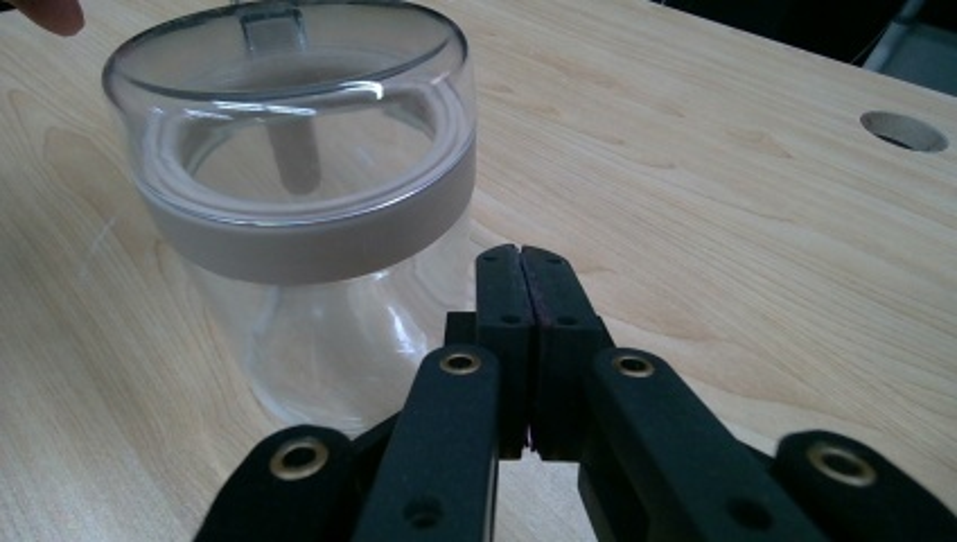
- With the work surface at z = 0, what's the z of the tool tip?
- The tips are 6.9 cm up.
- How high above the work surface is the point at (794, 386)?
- Its height is 0.0 cm.
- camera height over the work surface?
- The camera is at 15.6 cm.
